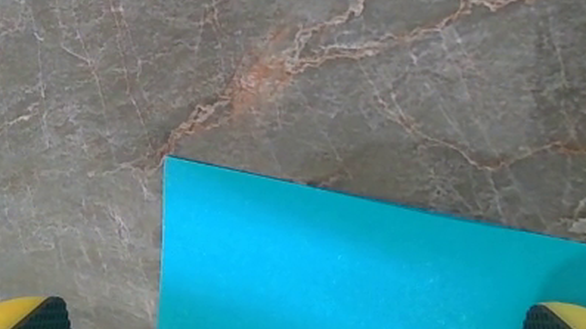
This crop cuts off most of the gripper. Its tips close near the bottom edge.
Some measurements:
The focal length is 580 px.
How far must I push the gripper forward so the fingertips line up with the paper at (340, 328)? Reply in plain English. To be level with the paper at (340, 328), the gripper must still advance 0.012 meters.
